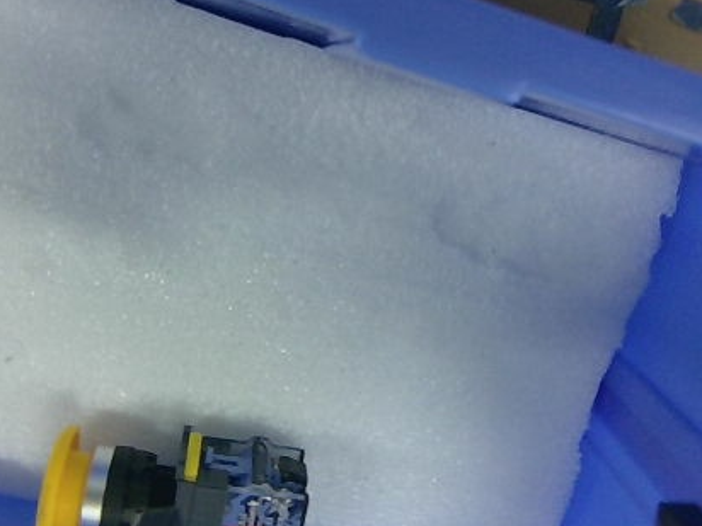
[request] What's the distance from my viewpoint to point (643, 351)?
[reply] About 0.255 m.
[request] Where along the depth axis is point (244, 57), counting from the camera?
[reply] About 0.233 m.
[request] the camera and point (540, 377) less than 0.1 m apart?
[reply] No.
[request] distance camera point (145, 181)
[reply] About 0.240 m.
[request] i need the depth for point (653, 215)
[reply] About 0.253 m.
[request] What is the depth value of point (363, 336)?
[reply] About 0.257 m.
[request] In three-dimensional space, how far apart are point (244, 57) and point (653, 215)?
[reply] About 0.138 m.
